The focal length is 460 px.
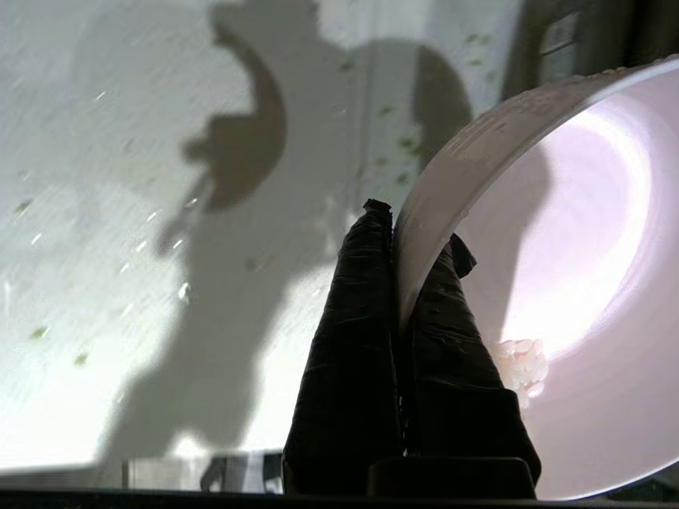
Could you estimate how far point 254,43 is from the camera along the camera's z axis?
378mm

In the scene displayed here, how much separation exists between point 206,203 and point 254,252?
5.4cm

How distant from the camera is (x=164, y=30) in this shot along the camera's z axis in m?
0.36

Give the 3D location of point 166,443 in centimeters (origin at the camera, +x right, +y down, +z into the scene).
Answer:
(-14.0, 15.3, 37.5)

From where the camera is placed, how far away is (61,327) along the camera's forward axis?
0.35m

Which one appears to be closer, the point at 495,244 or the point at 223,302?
the point at 495,244

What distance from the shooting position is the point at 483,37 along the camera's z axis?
0.43 metres

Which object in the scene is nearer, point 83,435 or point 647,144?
point 647,144

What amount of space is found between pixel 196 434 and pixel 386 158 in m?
0.28

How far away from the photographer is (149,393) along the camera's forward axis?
1.210 feet

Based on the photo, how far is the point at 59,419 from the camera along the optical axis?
35.0 centimetres

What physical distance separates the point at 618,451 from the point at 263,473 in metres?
0.31

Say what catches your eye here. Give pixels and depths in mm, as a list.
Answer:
- bowl (600, 283): 179 mm

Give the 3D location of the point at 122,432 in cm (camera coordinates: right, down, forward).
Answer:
(-17.0, 13.9, 36.4)

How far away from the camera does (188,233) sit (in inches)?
14.60

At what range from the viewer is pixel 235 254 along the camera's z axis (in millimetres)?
382

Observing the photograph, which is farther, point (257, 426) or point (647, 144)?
point (257, 426)

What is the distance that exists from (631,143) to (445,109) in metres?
0.28
